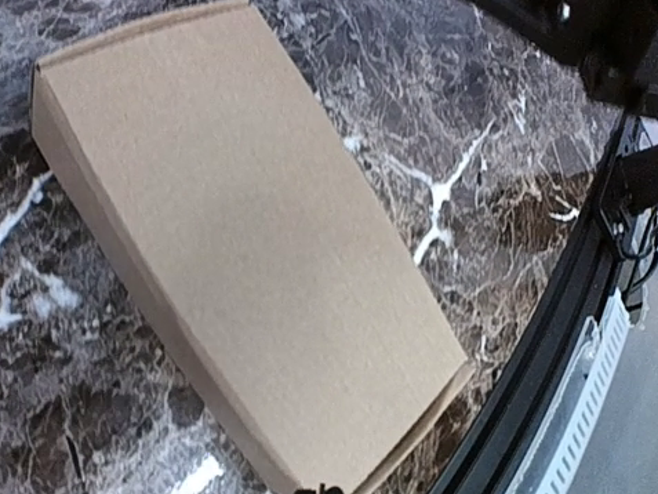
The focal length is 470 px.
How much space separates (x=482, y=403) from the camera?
0.864 feet

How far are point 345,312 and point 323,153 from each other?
58mm

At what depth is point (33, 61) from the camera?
0.166 metres

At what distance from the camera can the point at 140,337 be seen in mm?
171

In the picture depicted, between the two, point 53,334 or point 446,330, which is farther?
point 446,330

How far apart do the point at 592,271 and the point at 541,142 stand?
12.1cm

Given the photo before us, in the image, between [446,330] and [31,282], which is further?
[446,330]

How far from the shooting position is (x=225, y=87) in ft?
0.507

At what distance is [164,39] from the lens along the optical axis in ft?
0.477

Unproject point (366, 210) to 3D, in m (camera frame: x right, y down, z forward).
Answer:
(0.014, -0.014, 0.176)

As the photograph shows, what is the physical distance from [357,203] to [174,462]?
123 mm

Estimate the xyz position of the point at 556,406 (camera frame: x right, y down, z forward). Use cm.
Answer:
(16.5, 11.3, 30.2)

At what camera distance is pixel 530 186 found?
0.342 metres

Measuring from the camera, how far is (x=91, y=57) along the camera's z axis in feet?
0.426

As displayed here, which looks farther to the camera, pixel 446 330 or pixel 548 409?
pixel 548 409

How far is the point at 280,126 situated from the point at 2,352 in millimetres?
131

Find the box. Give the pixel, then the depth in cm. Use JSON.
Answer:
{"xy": [243, 261], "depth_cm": 14.5}

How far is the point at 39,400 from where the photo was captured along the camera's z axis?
0.471 feet
